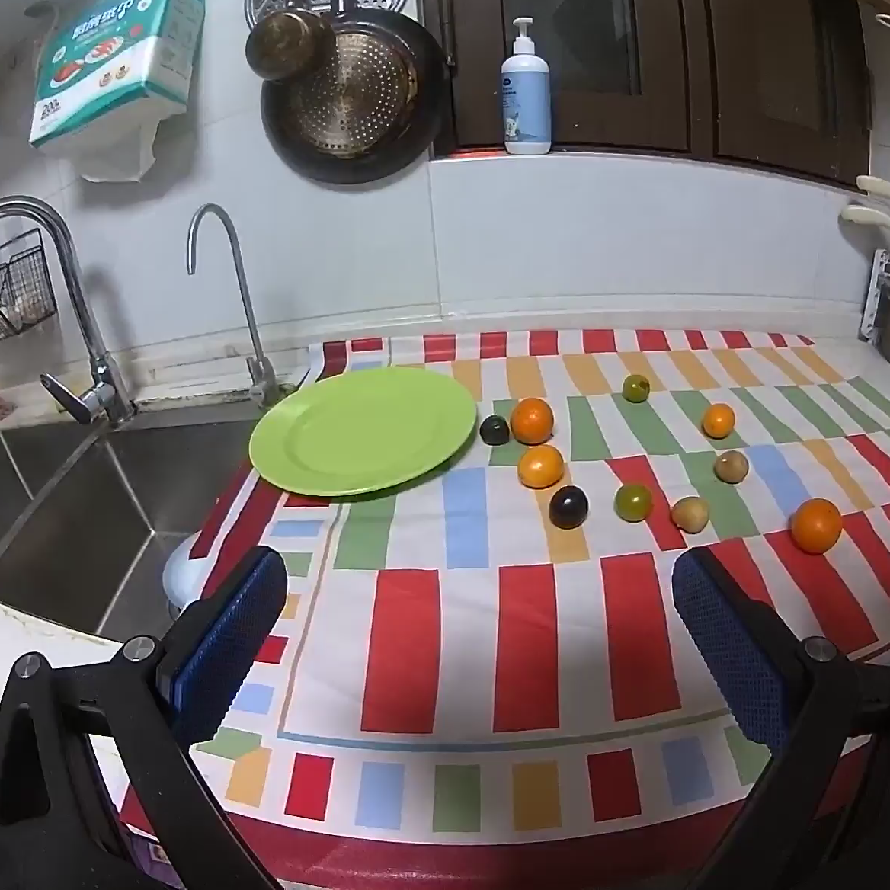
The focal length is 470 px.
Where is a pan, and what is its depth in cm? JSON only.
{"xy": [360, 117], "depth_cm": 43.1}
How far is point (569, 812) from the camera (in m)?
0.16
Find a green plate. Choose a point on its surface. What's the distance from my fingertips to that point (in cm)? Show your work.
Where the fingertips would meet: pixel (478, 539), depth ≈ 13.1 cm
Green plate: pixel (376, 427), depth ≈ 44.9 cm
Ahead = object depth - fingertip depth = 44.9 - 13.1 = 31.8 cm
Right of the fingertips ≈ -9.9 cm
Down from the fingertips ≈ -2.5 cm
Distance = sqrt(ahead^2 + right^2 + down^2) = sqrt(31.8^2 + (-9.9)^2 + (-2.5)^2) = 33.4 cm
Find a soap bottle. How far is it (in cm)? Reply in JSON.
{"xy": [524, 72], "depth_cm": 44.8}
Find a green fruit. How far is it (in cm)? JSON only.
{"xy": [635, 499], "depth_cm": 31.7}
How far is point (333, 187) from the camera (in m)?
0.51
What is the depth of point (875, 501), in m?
0.30
